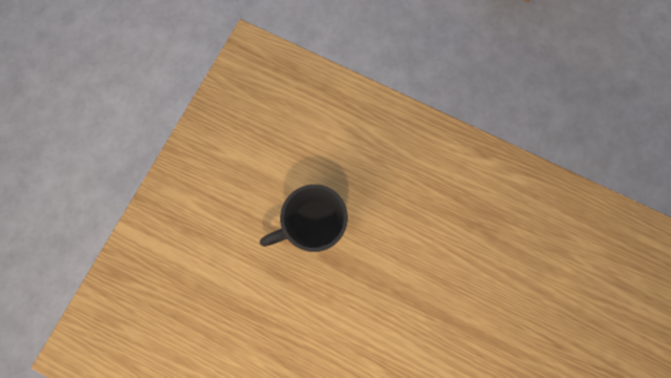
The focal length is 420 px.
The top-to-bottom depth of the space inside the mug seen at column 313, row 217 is 5.8 cm.
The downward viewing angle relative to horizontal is 79°.
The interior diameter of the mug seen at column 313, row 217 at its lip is 6.8 cm.
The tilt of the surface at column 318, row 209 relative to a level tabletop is 0°.
